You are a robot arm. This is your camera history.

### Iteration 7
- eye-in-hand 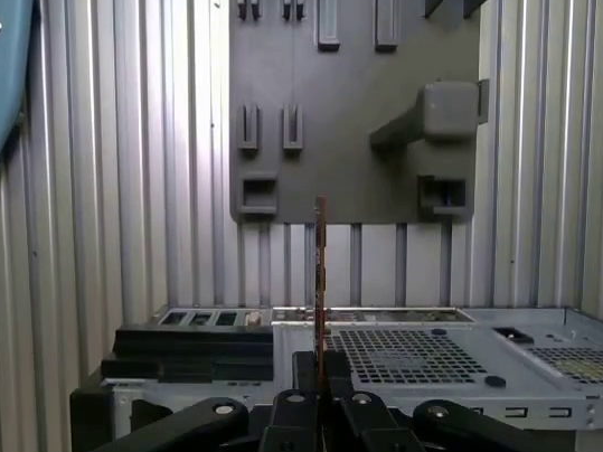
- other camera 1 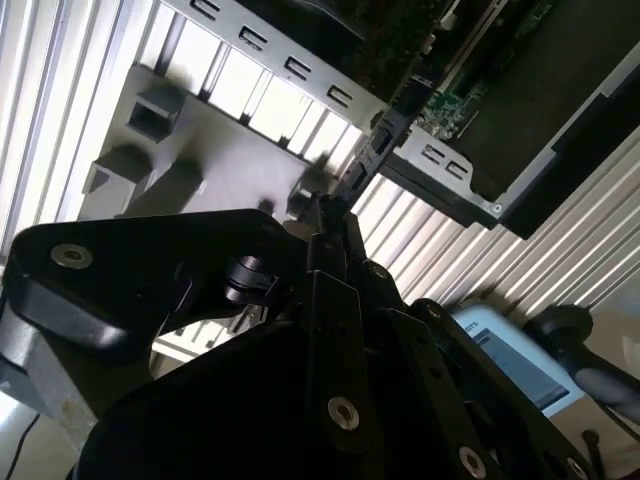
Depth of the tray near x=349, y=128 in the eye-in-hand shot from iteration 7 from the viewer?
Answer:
about 37 centimetres

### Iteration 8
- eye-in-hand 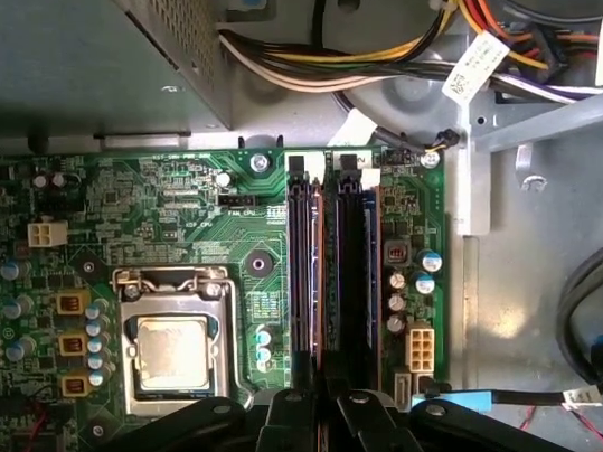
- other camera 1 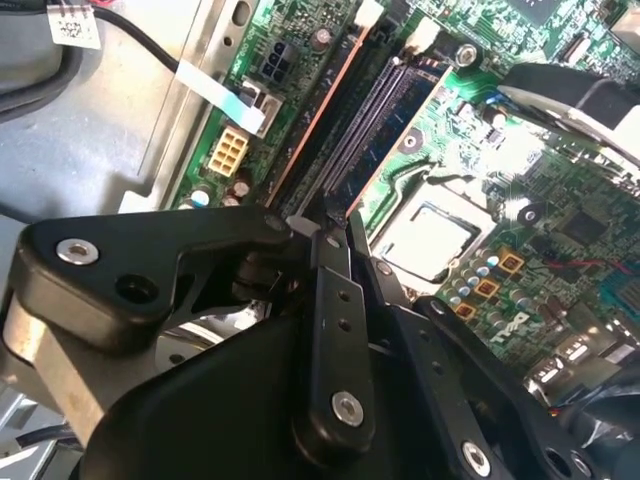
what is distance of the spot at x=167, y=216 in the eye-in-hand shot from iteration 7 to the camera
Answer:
about 37 centimetres
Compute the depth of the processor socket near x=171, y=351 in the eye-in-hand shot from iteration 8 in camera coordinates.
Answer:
about 19 centimetres

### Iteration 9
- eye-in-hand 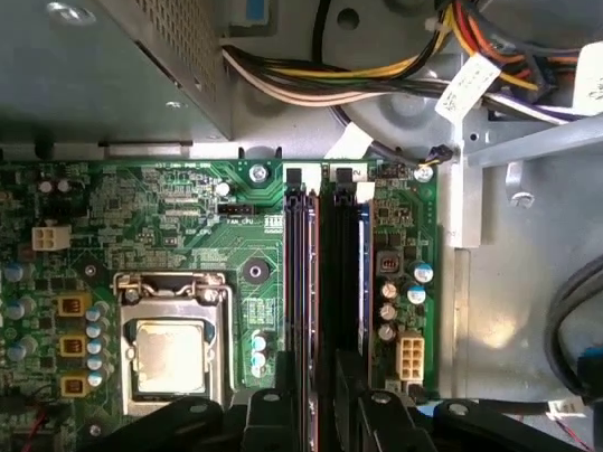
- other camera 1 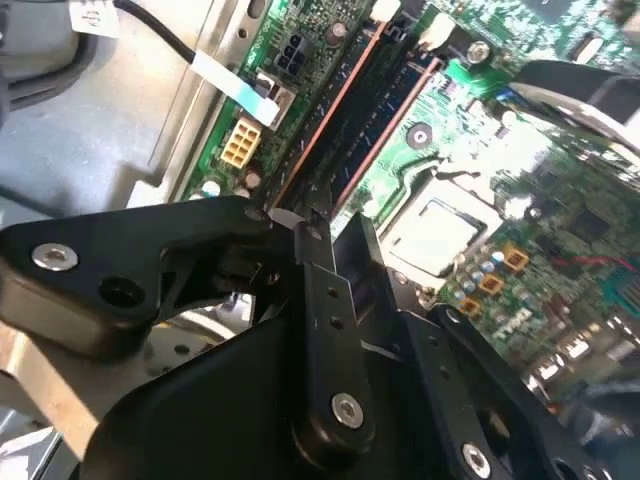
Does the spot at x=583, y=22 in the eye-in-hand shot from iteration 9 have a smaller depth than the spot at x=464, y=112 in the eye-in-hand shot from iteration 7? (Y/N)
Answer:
Y
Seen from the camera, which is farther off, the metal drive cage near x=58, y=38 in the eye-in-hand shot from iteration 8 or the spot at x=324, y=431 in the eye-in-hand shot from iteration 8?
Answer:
the spot at x=324, y=431 in the eye-in-hand shot from iteration 8
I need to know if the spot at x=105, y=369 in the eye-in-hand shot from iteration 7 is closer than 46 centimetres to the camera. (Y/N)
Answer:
Y
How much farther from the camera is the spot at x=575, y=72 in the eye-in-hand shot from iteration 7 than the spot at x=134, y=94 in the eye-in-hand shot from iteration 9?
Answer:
27 centimetres
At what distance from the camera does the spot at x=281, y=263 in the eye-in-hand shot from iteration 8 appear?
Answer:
about 19 centimetres
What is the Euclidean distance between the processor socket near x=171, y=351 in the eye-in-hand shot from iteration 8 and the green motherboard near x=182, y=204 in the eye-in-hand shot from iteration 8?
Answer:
about 6 centimetres
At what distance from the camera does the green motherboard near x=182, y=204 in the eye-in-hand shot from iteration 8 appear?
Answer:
about 19 centimetres
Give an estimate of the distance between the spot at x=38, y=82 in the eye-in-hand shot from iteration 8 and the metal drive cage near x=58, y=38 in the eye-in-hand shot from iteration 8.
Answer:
about 3 centimetres
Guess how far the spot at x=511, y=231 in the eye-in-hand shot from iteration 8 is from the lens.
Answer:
about 21 centimetres
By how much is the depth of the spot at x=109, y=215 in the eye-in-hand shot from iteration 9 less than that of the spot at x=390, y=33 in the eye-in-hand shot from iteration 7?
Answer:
16 centimetres
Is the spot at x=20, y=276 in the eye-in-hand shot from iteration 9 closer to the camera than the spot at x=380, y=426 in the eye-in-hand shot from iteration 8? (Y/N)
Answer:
N
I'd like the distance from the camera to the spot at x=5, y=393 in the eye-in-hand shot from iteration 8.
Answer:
about 19 centimetres
